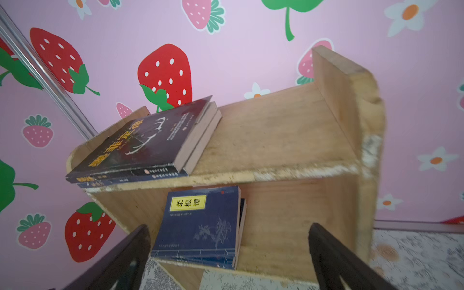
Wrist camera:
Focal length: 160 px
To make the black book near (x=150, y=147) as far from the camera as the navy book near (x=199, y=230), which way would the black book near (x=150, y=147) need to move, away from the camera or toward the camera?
away from the camera
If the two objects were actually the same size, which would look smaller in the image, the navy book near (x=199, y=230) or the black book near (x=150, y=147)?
the navy book
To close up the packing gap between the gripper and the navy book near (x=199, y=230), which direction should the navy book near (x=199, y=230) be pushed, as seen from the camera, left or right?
right
